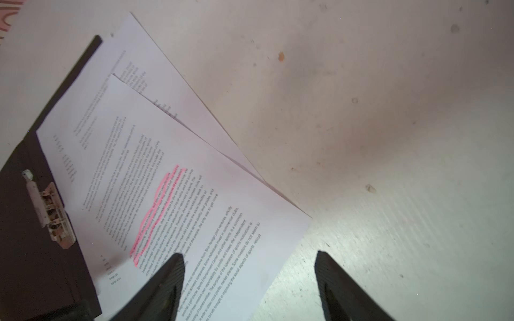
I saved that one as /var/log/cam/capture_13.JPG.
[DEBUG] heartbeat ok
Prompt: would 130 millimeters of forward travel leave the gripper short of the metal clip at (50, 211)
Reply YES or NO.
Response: YES.

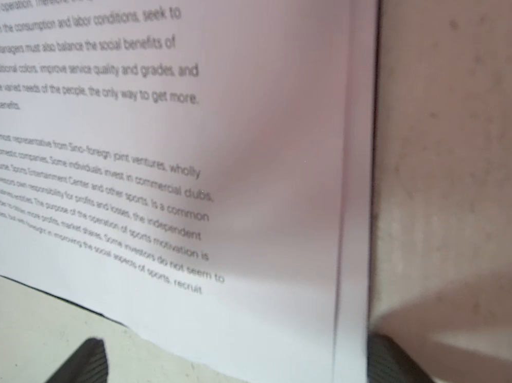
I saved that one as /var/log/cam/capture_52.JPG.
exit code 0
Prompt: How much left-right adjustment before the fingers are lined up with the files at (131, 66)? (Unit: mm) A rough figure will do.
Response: left: 28

